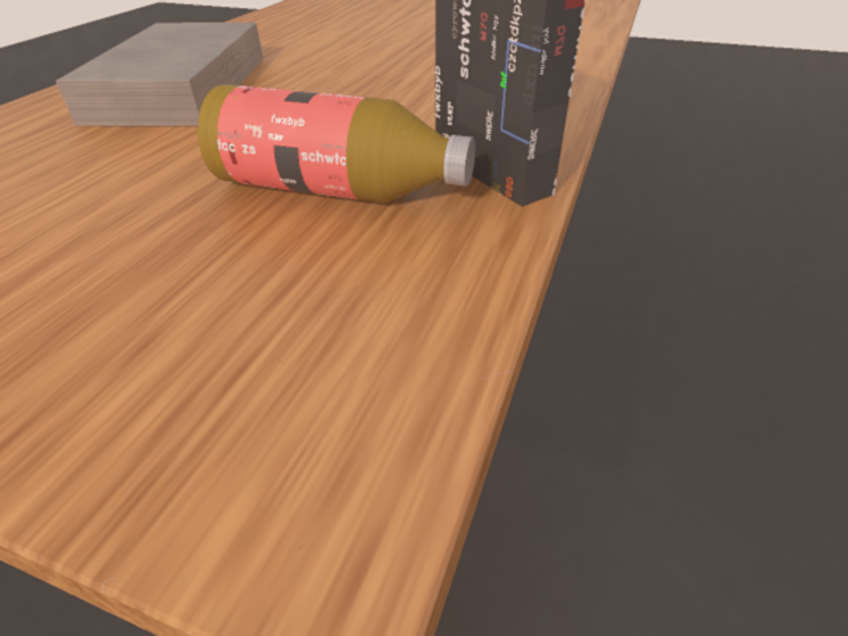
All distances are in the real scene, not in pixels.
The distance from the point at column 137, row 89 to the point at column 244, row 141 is 0.192 metres.
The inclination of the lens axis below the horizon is 41°.
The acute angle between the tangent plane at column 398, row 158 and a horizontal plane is 73°.
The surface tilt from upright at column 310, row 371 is 90°.
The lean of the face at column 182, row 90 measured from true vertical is 0°.
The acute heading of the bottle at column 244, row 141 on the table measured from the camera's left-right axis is 17°.
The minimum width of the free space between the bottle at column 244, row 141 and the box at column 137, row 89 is 0.097 metres.
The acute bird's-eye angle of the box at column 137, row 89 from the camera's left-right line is 88°.
